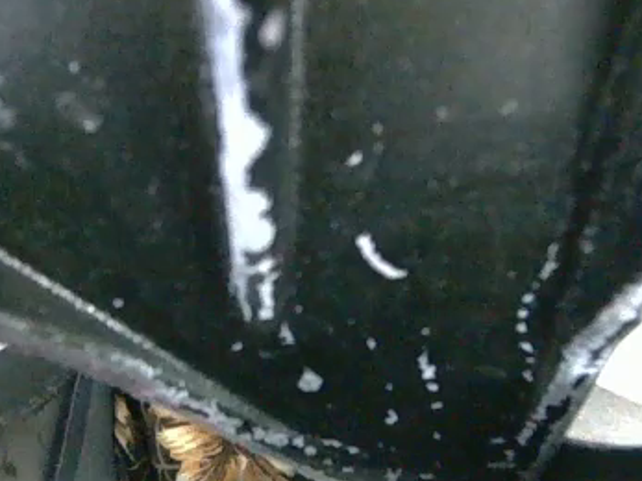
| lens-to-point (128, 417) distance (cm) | 11 |
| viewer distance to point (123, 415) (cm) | 11 |
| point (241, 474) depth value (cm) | 11 |
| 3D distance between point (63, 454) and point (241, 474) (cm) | 4 |
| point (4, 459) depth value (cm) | 6 |
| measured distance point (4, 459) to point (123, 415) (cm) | 5 |
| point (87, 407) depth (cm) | 9 |
